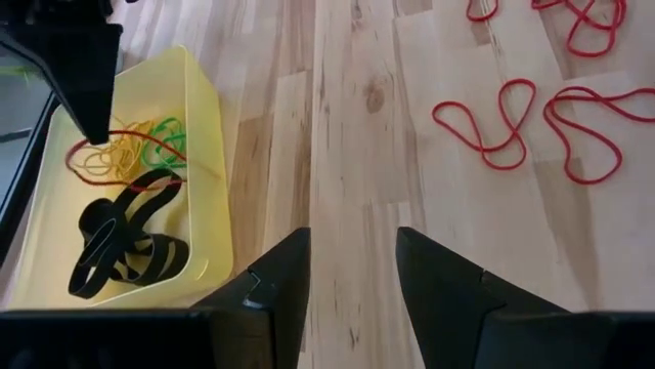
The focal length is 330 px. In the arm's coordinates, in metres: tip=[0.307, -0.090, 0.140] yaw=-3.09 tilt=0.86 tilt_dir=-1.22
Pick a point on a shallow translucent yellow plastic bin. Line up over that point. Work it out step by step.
Shallow translucent yellow plastic bin: at (165, 87)
Going straight down, the gripper lands at: (414, 303)
Error right in the image ≈ -0.255 m
Error up in the image ≈ 0.247 m
Image right, in the arm's axes = (cos(yaw), sin(yaw)) = (cos(-3.09), sin(-3.09)) = (-0.999, -0.052)
Image up, in the arm's axes = (-sin(yaw), cos(yaw)) = (0.052, -0.999)
Move = error right × image right + error up × image up = -0.255 × (-0.999, -0.052) + 0.247 × (0.052, -0.999) = (0.268, -0.233) m
Target = tip + move = (0.307, -0.090) + (0.268, -0.233) = (0.575, -0.323) m
Distance to move = √(0.268² + (-0.233)²) = 0.355 m
Lined up already (within 0.02 m)? 0.355 ≥ 0.02, so no
